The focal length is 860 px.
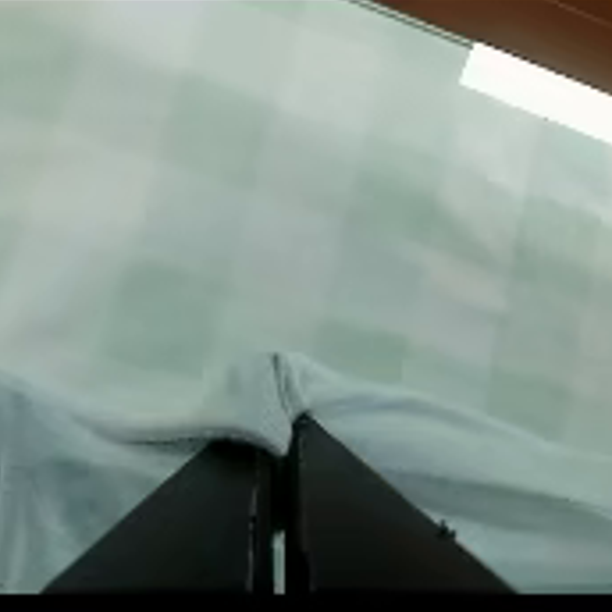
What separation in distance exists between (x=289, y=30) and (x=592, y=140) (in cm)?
14.6

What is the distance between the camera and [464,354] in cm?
35.1

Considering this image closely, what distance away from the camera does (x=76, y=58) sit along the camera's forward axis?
31.9 centimetres

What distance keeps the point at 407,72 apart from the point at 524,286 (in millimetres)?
103

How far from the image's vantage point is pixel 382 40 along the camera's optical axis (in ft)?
1.186

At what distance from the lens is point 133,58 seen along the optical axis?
326 millimetres

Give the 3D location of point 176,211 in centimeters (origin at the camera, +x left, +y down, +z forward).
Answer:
(4.9, -3.6, 32.3)

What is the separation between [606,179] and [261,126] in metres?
0.161

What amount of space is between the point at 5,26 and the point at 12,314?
0.107 metres

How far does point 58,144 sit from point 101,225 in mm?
34

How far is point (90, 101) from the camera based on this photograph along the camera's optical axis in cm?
31.9

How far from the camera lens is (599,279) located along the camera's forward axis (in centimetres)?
37.8

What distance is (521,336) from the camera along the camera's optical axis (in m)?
0.361

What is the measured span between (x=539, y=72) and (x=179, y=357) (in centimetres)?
20.7

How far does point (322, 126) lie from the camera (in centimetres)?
34.7

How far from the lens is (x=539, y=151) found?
378 mm

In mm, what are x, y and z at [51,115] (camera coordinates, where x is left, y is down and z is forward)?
(94, -70, 313)

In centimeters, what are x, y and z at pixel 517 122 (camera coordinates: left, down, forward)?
(-9.3, -8.0, 37.7)
